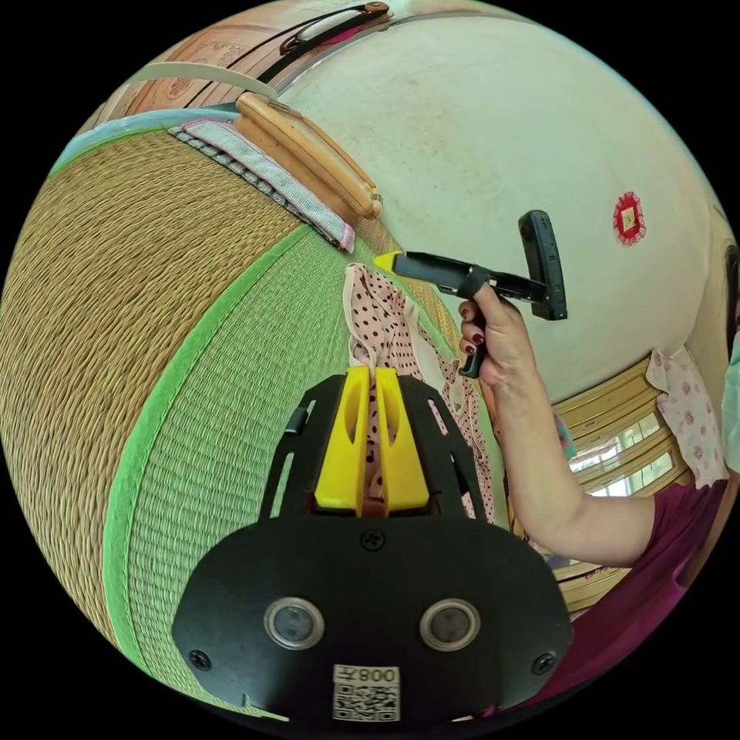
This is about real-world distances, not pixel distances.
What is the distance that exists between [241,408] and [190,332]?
3.56 inches

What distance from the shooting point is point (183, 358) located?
0.149m

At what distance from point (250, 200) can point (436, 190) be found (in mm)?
921

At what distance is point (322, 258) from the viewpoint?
0.400 metres

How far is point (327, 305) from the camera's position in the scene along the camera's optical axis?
357 millimetres

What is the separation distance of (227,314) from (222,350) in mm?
44

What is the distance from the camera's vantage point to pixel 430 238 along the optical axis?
0.976 metres

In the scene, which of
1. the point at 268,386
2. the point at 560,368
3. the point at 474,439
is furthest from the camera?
the point at 560,368

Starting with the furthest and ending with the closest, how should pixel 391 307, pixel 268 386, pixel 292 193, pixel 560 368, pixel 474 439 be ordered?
pixel 560 368 → pixel 474 439 → pixel 391 307 → pixel 292 193 → pixel 268 386

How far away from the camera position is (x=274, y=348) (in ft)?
0.788

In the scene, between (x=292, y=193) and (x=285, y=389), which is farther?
(x=292, y=193)

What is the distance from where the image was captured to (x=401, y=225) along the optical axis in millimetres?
934

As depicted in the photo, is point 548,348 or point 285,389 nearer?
point 285,389

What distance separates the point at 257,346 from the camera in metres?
0.221

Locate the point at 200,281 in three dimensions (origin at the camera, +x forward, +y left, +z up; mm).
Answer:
(182, 192, 106)

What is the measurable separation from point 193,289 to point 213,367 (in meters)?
0.094

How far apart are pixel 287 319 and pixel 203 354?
12.9 cm

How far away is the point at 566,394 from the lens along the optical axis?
2163mm

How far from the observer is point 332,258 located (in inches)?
17.08

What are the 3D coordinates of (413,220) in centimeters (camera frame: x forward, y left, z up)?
(90.9, -20.6, 78.5)

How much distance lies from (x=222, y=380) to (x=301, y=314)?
6.23 inches

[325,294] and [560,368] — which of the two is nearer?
[325,294]

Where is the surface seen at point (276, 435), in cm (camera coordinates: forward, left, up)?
(20.5, 9.9, -6.0)
